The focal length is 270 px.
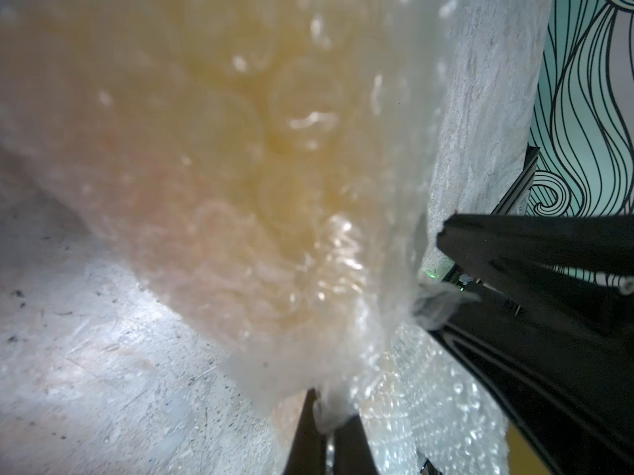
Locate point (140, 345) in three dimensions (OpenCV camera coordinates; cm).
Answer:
(-8.0, 4.6, 12.3)

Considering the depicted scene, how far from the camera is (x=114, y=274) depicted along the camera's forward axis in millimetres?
108

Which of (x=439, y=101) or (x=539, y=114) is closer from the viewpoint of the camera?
(x=439, y=101)

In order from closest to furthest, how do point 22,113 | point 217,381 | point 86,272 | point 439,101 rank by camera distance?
point 22,113, point 86,272, point 217,381, point 439,101

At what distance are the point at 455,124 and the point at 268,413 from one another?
27.0 centimetres

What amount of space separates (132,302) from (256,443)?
14.4 cm

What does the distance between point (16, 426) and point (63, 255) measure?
0.215 ft

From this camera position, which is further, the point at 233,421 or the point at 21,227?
the point at 233,421

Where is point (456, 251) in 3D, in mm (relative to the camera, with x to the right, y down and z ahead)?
(54, 5, 100)

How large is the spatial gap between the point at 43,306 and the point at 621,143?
64.1 cm

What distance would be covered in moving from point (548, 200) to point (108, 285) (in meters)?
0.66

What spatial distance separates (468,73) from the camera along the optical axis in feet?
0.76

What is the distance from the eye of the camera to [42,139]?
8.6 centimetres

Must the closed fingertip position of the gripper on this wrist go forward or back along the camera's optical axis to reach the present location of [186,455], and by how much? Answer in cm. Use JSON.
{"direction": "forward", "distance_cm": 6.2}

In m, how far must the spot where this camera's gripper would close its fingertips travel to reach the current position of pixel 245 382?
0.09

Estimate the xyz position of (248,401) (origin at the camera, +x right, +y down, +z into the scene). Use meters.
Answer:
(-0.045, 0.102, 0.177)

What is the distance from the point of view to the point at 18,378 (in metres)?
0.10

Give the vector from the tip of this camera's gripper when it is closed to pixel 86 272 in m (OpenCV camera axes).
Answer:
(-0.089, -0.040, 0.008)

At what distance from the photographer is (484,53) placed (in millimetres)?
239

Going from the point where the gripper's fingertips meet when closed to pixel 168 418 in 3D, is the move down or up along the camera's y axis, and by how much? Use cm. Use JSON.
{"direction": "down", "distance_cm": 3.8}

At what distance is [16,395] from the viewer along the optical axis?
0.10 meters

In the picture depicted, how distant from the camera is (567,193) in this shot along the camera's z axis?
47.1 cm

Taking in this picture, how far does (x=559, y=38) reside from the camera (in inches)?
14.50

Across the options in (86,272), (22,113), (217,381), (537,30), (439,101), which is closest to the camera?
(22,113)

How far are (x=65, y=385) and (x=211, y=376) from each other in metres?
0.06

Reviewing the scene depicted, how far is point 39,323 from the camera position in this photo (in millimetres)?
98

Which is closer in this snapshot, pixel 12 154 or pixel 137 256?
pixel 12 154
